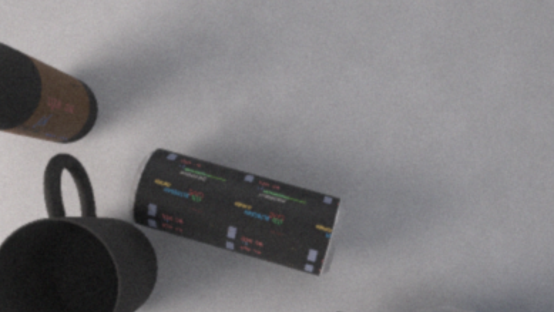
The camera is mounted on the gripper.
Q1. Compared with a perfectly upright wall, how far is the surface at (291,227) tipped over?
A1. 88°

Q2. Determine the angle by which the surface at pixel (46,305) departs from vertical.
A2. 3°

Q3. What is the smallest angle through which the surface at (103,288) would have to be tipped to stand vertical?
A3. 90°

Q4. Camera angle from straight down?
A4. 7°

